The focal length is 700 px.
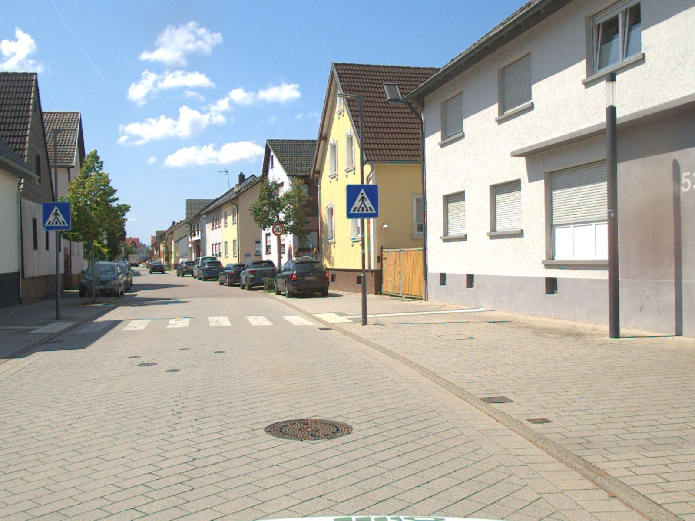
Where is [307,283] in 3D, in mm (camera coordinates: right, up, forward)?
(-1590, -874, 28227)

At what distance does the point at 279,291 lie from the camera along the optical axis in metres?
31.4

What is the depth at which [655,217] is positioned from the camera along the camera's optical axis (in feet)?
41.7

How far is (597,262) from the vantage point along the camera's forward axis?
1437 cm

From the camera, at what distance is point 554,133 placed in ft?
52.2

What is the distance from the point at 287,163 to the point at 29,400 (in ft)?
118

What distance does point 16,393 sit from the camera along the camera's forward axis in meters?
8.48

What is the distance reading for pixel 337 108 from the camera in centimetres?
3252

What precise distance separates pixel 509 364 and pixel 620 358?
5.26 feet

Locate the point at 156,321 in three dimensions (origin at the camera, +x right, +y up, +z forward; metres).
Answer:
(-5.11, -1.54, 18.84)

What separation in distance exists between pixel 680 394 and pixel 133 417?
567cm

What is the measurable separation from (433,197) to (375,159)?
17.7 feet

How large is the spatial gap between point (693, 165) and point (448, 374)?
600 centimetres

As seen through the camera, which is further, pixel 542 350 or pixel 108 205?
pixel 108 205

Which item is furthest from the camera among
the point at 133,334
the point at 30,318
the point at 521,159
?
the point at 30,318

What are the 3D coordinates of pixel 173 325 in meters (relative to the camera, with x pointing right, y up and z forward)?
(-4.25, -1.51, 17.23)

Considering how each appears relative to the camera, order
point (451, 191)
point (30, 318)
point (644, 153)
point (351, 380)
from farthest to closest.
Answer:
1. point (451, 191)
2. point (30, 318)
3. point (644, 153)
4. point (351, 380)

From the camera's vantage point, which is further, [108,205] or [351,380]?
[108,205]

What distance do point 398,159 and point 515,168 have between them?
10.9 metres

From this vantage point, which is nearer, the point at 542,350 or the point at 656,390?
the point at 656,390

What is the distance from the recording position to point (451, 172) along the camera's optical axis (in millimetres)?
21827

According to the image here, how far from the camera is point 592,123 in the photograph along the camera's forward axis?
14.5 meters

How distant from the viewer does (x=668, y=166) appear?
1235 centimetres
